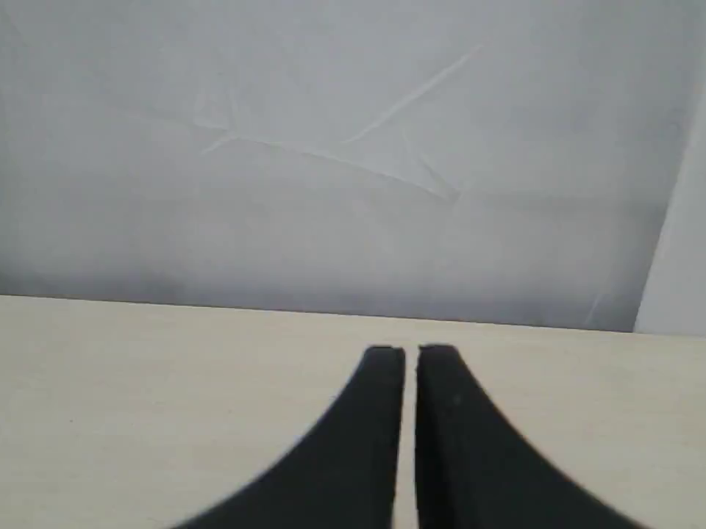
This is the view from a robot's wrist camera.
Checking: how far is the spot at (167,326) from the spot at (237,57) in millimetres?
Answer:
275
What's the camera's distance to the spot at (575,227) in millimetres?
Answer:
690
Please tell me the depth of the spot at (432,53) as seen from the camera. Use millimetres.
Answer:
642
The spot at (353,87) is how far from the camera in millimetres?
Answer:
661
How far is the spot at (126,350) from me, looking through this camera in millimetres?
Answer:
616
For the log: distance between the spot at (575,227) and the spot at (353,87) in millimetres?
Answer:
277
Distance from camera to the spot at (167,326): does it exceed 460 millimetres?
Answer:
yes
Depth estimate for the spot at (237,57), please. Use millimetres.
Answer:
661
